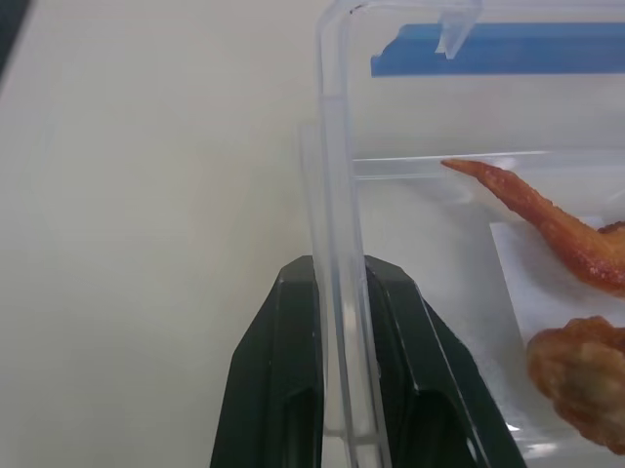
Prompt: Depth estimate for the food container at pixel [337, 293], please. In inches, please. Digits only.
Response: 3.1

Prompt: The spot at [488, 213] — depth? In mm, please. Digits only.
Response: 137

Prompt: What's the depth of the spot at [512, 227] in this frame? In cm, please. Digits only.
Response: 13.5

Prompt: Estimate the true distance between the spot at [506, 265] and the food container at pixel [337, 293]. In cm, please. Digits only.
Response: 8.1

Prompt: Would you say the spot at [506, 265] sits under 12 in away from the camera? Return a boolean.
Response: true

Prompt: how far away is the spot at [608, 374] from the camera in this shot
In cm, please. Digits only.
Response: 9.8

